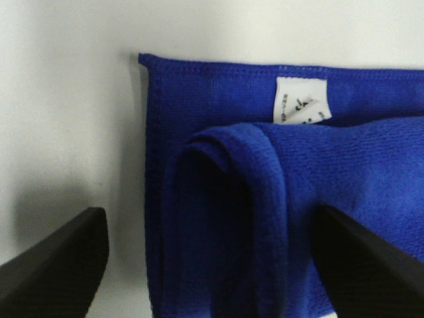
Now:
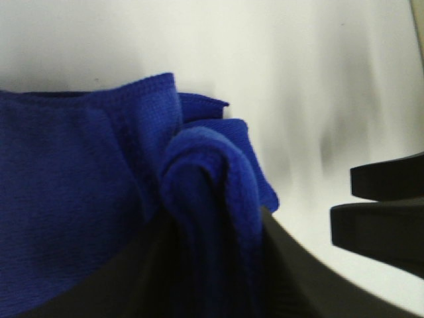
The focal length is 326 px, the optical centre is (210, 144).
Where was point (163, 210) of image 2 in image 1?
on the gripper
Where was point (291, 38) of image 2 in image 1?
out of view
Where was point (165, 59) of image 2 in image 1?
out of view
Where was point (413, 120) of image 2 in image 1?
out of view
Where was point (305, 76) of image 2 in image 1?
out of view
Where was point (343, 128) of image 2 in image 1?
out of view
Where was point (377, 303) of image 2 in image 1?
on the gripper
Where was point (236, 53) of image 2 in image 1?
out of view
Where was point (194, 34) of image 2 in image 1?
out of view
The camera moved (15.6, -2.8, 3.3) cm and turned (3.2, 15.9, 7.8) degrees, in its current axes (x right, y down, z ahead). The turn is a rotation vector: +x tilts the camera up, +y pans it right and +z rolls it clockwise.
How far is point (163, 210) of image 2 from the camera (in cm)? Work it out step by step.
In image 1: it moves with the camera, so can't triangulate
Depth: about 11.2 cm
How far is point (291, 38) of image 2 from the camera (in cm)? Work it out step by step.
In image 1: out of view, so can't triangulate
Depth: about 27.6 cm
